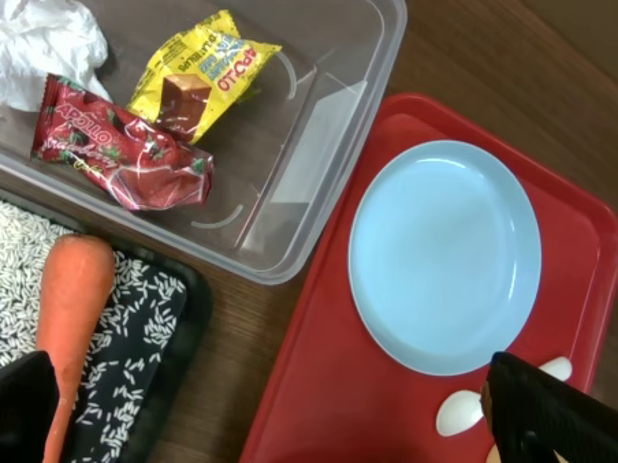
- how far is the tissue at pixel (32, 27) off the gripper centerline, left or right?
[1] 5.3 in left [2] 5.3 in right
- [1]
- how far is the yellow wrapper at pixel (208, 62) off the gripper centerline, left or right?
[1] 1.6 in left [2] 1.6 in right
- [1]
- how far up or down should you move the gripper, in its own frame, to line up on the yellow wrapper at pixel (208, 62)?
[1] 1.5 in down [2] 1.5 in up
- [2]
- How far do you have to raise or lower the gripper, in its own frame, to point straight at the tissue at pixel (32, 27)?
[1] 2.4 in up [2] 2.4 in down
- [1]
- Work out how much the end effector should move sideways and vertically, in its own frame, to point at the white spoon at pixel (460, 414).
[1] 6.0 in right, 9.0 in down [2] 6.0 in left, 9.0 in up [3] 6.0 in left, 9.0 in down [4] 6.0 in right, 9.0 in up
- [1]
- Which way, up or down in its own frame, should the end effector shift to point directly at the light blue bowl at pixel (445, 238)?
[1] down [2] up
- [1]
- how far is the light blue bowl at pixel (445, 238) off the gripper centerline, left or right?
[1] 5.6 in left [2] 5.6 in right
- [2]
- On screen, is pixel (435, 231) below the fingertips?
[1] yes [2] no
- [2]
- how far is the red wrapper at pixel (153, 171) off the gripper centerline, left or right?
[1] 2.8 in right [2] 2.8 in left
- [2]
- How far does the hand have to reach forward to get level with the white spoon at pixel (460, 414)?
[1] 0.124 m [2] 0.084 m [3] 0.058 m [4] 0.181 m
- [4]
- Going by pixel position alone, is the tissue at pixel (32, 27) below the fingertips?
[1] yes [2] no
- [2]
